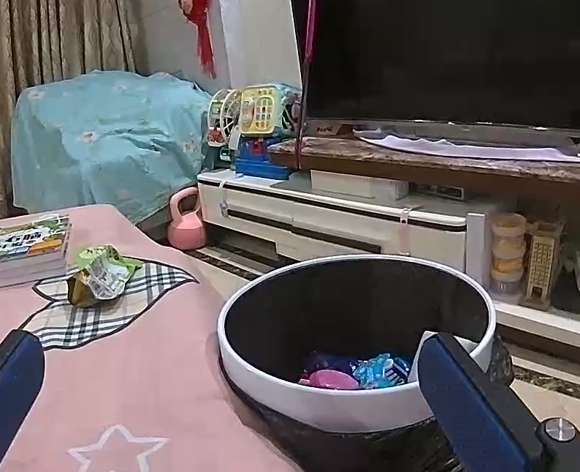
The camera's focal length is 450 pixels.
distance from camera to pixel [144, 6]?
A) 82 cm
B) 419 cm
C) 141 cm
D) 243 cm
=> D
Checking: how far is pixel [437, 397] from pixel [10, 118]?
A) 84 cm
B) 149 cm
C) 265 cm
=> C
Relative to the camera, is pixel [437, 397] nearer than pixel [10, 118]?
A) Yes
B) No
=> A
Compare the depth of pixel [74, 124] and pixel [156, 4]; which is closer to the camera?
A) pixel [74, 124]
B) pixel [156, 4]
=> A
